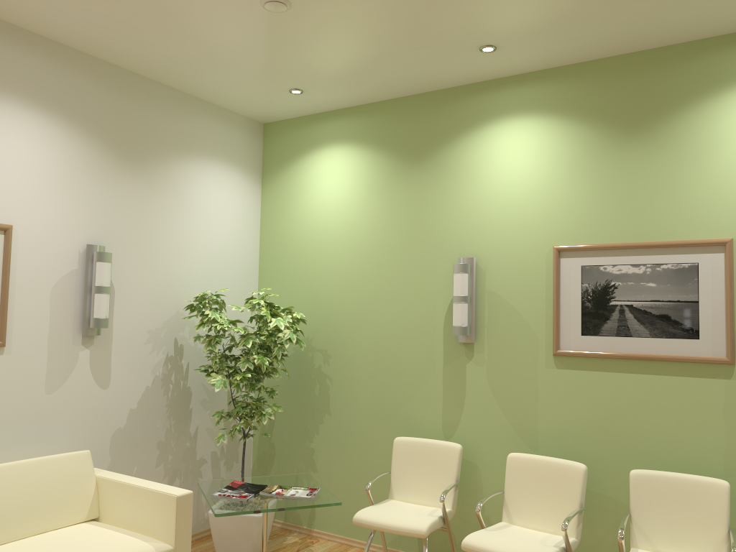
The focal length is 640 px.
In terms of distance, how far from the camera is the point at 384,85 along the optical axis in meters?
4.54

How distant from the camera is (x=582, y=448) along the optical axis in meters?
3.90

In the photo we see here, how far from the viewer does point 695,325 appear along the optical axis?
3.61 m

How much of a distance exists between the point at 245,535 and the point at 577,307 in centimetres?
272

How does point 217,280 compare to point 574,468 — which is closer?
point 574,468

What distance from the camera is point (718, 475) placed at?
11.5 feet

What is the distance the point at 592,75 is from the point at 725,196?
43.5 inches

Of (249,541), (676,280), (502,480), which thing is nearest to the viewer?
(676,280)

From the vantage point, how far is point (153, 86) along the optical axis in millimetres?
4540

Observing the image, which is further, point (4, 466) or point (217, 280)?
point (217, 280)

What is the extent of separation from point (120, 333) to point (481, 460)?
2.56m

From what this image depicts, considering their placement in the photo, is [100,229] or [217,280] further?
[217,280]

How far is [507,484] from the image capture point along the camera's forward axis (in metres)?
3.89

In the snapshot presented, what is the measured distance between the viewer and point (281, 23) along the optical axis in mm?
3621

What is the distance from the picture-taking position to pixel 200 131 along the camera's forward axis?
4903 millimetres

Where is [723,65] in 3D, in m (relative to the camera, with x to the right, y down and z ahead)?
(2.02, -1.20, 3.63)

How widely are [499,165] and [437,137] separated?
0.54m

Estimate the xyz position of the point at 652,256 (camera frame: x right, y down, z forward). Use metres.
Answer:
(1.68, -0.12, 3.76)

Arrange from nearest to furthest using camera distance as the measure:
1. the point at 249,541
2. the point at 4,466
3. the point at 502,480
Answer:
the point at 4,466 → the point at 502,480 → the point at 249,541

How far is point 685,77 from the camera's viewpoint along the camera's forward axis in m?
3.73

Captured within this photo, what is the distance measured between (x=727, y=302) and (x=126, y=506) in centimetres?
351

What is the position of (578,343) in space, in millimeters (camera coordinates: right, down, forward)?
(1308, 421, 3952)

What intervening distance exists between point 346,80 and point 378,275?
4.67ft
